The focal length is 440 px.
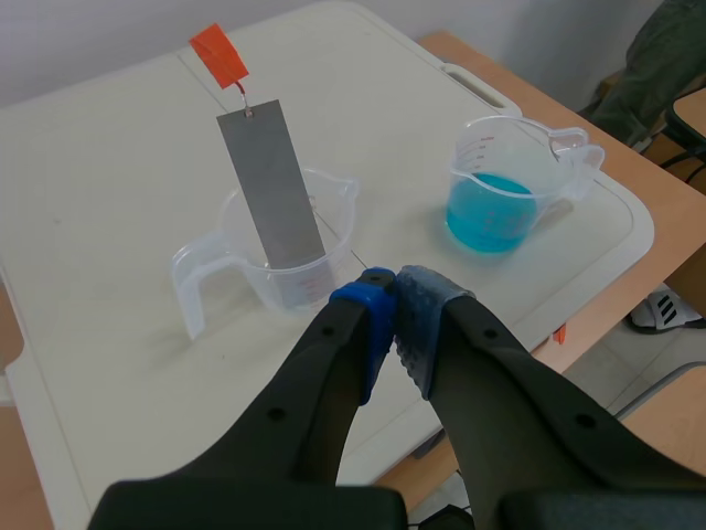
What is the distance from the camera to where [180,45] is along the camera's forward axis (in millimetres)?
669

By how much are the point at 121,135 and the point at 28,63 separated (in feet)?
0.801

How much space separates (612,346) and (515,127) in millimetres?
1289

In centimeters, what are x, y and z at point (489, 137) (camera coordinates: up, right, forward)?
(11.7, 11.4, 36.9)

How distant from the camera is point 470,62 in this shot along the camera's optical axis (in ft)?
3.139

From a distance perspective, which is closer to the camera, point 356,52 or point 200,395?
point 200,395

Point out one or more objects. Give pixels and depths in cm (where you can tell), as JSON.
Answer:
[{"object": "metal plate", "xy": [270, 188], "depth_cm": 31.1}, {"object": "clear cup", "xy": [289, 277]}, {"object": "orange tag", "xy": [218, 53], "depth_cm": 25.8}]

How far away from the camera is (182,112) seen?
0.486m

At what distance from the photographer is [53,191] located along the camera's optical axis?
0.418 m

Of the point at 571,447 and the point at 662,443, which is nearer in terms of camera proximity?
the point at 571,447

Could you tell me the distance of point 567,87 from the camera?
1627 millimetres

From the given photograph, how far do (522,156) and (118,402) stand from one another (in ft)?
1.232

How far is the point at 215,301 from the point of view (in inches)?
14.03

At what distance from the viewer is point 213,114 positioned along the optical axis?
0.484m

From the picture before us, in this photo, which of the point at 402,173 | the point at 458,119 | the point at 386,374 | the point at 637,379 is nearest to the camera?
the point at 386,374

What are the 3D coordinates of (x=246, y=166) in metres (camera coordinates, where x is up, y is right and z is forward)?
(0.075, -0.077, 0.303)

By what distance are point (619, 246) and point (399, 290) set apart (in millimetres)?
367

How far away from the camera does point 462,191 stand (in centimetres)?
33.4
